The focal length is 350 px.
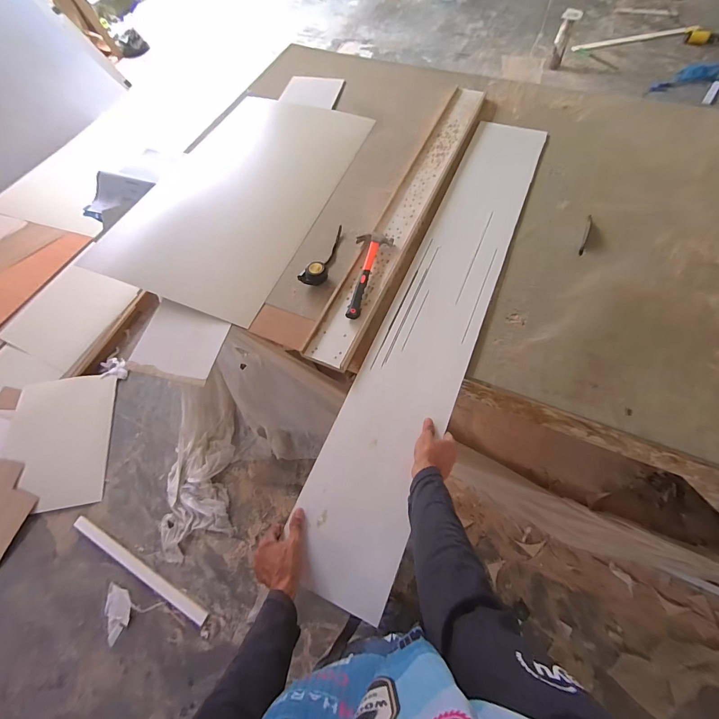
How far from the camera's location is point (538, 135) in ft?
3.605

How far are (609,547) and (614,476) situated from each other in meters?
0.249

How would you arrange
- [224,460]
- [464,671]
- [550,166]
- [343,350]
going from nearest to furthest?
[464,671], [343,350], [550,166], [224,460]

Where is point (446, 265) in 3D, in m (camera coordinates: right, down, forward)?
(0.222, -0.240, 0.902)

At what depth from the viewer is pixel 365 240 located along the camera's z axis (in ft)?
2.983

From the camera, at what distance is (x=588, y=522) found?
1.169 metres

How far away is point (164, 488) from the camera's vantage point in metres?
1.445

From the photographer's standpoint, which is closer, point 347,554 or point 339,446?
point 347,554

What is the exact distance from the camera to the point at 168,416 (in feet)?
5.183

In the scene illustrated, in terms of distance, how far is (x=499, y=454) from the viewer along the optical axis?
1291 millimetres

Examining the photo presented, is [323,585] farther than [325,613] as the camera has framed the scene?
No

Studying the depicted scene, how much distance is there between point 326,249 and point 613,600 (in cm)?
143.2

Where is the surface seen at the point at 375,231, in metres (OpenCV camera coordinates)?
(0.042, -0.339, 0.940)

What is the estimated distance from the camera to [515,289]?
86.6cm

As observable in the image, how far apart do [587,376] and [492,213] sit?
0.507 metres

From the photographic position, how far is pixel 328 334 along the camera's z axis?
2.700ft

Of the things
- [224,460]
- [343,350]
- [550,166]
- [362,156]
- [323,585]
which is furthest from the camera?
[224,460]

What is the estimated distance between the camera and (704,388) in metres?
0.713

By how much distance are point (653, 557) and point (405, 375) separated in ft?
3.540

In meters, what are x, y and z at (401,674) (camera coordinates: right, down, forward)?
(0.039, 0.290, 0.326)

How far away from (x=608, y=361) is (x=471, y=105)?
941mm

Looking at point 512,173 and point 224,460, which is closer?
point 512,173

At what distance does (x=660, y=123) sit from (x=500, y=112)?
47.1 centimetres
